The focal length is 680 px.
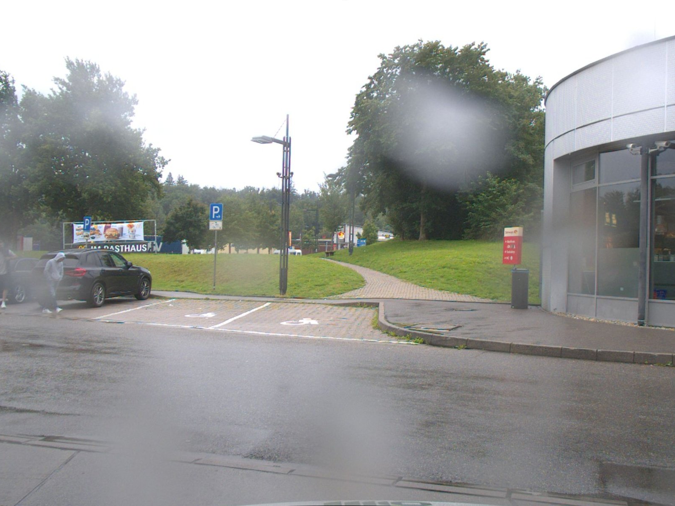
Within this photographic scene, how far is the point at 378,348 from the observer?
11.2m

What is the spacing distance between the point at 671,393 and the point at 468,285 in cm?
1810

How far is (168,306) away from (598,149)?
1256cm

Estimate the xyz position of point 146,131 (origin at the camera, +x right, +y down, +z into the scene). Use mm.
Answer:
(-17581, -10640, 62759)

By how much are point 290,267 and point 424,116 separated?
55.0 ft

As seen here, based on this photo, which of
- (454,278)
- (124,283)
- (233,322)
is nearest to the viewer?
(233,322)

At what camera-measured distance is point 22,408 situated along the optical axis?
667 cm

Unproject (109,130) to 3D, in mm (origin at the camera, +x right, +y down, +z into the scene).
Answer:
(-16512, -8436, 49479)

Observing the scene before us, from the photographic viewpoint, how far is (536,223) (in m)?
40.0

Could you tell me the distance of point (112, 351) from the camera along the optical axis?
35.7 feet

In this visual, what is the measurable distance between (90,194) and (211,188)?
1108 inches

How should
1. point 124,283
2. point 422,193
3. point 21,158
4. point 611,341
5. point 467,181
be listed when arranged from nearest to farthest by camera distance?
point 611,341 → point 124,283 → point 467,181 → point 422,193 → point 21,158

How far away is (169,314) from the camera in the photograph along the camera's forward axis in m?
17.7

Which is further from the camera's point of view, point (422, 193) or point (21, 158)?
point (21, 158)

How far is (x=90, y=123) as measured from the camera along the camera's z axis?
53.9m

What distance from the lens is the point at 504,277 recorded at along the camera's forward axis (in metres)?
28.1

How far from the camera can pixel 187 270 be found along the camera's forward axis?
1193 inches

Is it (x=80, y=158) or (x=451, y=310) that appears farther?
(x=80, y=158)

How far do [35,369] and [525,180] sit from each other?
38.0 metres

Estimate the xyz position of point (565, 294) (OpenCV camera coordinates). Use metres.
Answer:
(5.65, 0.98, 16.83)

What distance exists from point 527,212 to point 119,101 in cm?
3053

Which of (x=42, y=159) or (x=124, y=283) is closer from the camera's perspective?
(x=124, y=283)

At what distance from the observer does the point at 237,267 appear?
29.1 meters
